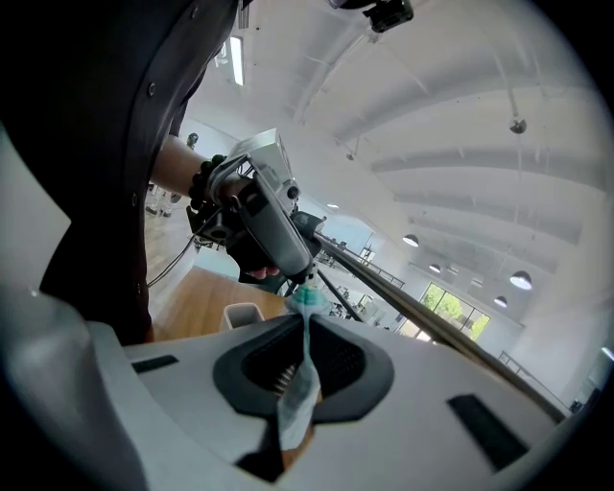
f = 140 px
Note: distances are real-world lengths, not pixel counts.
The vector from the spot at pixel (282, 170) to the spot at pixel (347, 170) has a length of 5.02 m.
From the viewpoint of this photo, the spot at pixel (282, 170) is 0.16 m away.
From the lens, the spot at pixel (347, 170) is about 4.39 m away.
